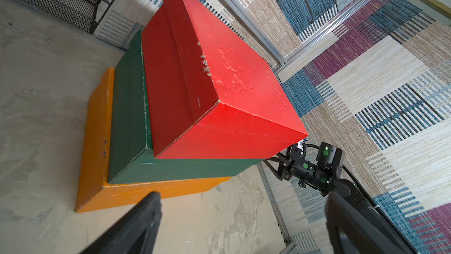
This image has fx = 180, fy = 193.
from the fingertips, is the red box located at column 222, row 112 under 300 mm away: yes
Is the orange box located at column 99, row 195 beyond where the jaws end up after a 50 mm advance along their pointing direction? yes
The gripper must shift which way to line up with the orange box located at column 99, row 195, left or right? left
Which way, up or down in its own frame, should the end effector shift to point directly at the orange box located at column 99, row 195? down
